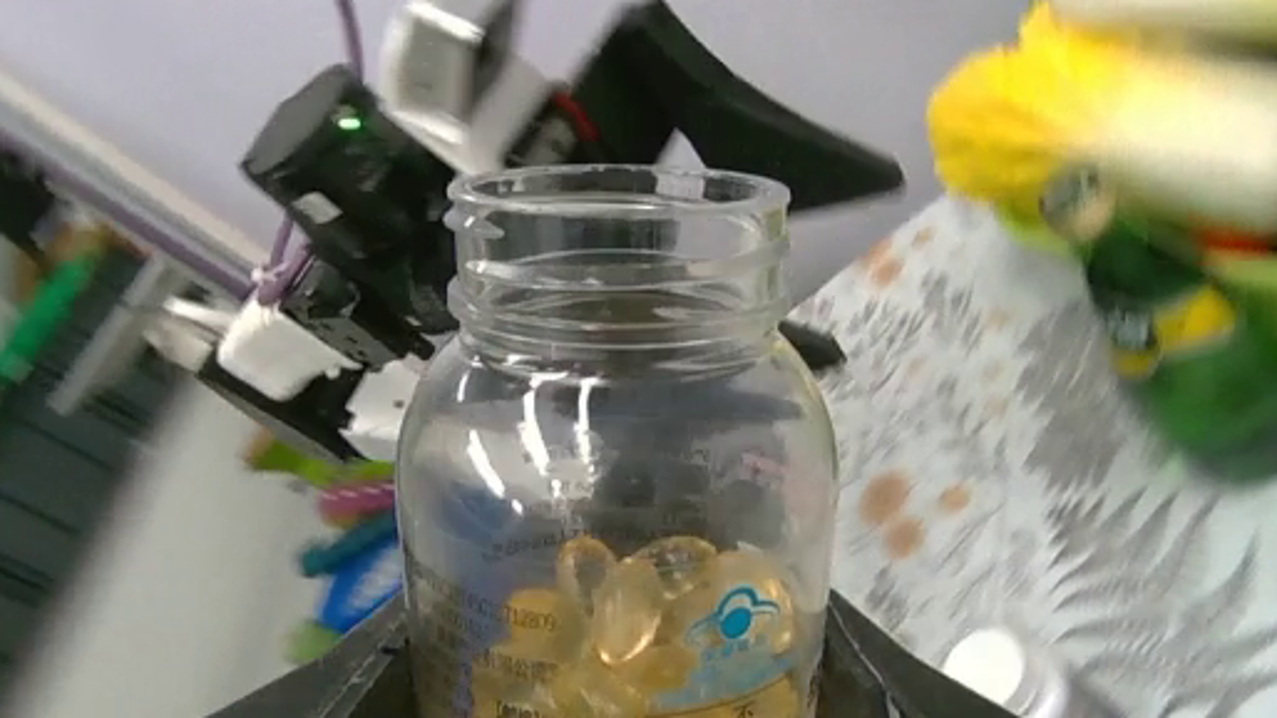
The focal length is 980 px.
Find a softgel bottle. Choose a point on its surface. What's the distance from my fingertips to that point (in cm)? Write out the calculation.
Where the fingertips would meet: at (622, 596), depth ~ 14.9 cm
Softgel bottle: at (617, 448), depth ~ 9.5 cm
Ahead = object depth - fingertip depth = 9.5 - 14.9 = -5.4 cm
Right of the fingertips ~ 0.0 cm
Down from the fingertips ~ -2.1 cm
Distance = sqrt(ahead**2 + right**2 + down**2) = sqrt((-5.4)**2 + 0.0**2 + (-2.1)**2) = 5.8 cm
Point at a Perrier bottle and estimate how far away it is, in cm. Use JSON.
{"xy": [1218, 378], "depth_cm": 40.9}
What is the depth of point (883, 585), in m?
0.601
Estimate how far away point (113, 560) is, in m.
2.346
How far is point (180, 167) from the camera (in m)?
0.798
